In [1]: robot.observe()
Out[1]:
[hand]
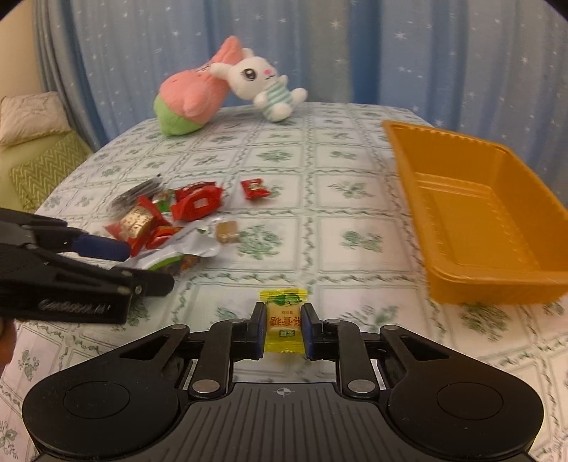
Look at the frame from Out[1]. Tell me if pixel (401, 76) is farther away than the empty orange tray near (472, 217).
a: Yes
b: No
a: Yes
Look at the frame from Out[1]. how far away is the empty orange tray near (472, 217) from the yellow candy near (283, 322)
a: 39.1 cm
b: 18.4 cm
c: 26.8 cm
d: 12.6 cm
c: 26.8 cm
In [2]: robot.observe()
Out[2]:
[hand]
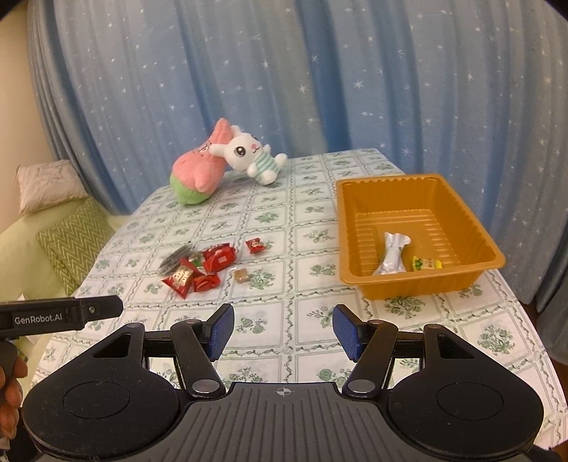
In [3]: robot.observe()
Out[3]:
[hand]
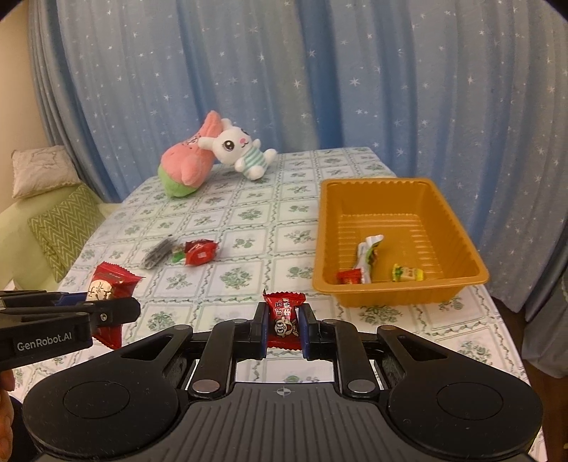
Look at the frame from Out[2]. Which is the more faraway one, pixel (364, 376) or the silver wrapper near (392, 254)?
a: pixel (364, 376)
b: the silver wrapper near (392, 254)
b: the silver wrapper near (392, 254)
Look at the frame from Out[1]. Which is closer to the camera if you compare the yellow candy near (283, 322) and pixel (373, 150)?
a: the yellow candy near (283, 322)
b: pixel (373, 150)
a: the yellow candy near (283, 322)
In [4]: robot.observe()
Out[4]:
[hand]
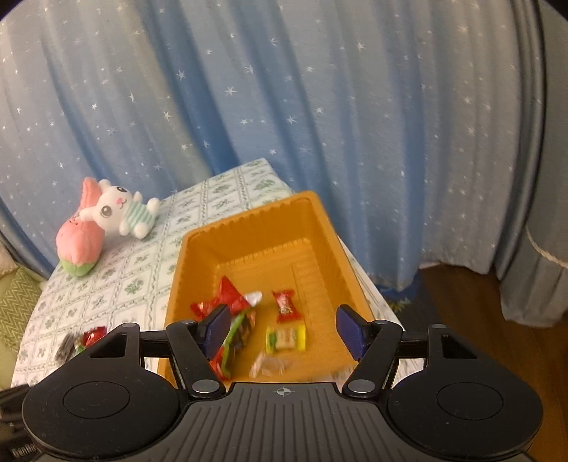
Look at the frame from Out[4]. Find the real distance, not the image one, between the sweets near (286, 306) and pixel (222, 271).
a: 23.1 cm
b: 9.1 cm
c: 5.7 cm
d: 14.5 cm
d: 14.5 cm
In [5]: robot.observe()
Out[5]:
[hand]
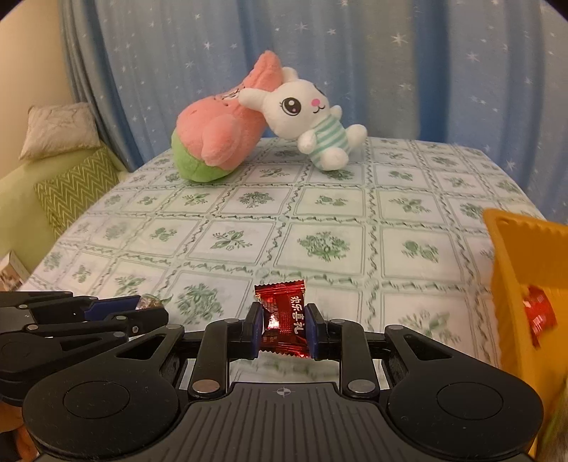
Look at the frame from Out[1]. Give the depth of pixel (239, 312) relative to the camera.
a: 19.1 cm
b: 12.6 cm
a: 19.1 cm
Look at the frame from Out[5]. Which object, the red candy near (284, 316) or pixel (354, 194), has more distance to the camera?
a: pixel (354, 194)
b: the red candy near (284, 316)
a: pixel (354, 194)
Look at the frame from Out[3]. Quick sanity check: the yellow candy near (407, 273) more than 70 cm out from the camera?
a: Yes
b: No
b: No
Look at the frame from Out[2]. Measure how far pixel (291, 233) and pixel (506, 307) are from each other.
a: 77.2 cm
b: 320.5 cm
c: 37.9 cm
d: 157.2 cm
c: 37.9 cm
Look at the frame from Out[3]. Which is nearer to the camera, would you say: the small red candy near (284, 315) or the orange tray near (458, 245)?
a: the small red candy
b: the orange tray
a: the small red candy
